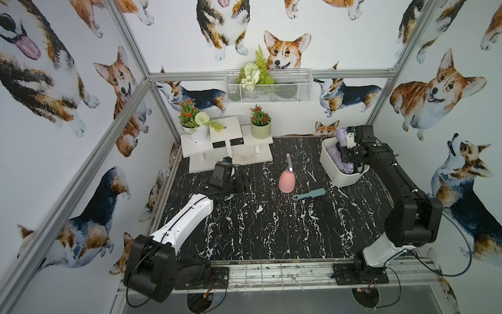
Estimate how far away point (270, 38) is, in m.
0.846
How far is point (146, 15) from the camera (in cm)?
76.6
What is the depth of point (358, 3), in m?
0.763
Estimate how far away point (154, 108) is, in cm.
102.6
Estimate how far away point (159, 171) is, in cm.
105.9
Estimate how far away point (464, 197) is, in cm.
66.4
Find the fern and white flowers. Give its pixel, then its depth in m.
(253, 74), 0.805 m
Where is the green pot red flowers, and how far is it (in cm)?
(261, 121), 92.6 cm
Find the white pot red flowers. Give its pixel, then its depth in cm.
(196, 124), 89.8 cm
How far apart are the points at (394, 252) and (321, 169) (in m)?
0.574
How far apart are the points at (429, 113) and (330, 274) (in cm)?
76.8
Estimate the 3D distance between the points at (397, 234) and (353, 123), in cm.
87.8
